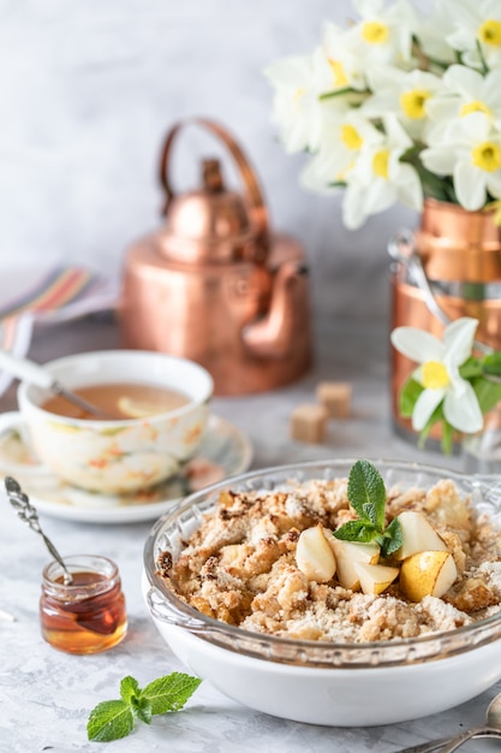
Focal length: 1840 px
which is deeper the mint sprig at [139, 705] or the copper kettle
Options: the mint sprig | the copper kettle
the copper kettle
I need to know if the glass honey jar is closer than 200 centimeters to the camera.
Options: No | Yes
Yes
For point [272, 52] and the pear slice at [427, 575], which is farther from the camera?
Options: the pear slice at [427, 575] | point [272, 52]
point [272, 52]
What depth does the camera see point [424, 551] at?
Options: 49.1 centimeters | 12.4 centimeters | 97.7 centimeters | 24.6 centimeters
97.7 centimeters
